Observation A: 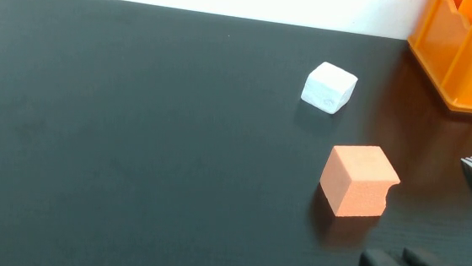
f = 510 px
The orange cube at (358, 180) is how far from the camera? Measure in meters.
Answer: 0.354
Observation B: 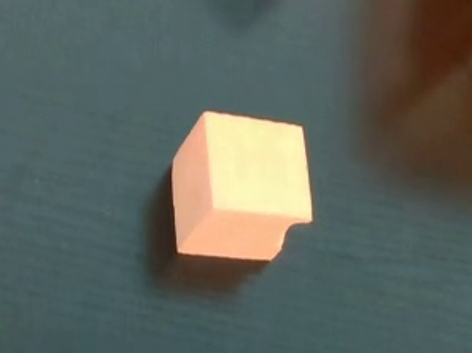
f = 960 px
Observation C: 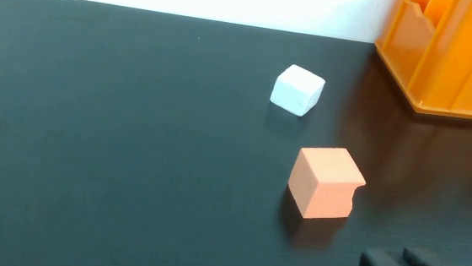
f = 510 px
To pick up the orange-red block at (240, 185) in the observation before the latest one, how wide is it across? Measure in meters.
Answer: 0.052
